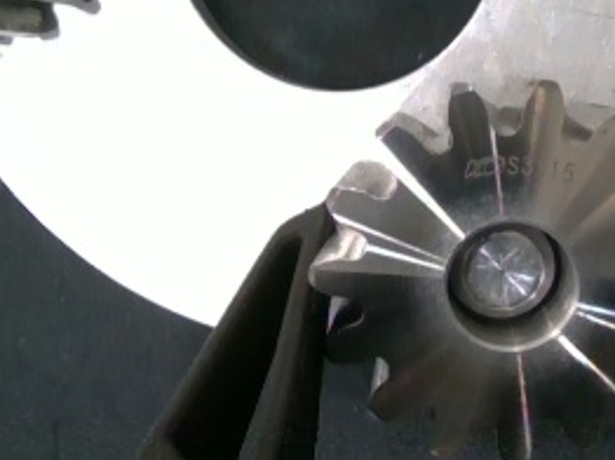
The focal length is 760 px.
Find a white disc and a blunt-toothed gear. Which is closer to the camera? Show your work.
White disc: at (160, 149), depth ≈ 13.0 cm
Blunt-toothed gear: at (501, 268), depth ≈ 9.7 cm
Comparison: 9.7 < 13.0
Closer to the camera: blunt-toothed gear
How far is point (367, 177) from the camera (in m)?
0.100
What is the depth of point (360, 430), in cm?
14.7
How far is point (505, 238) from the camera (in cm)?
9.5
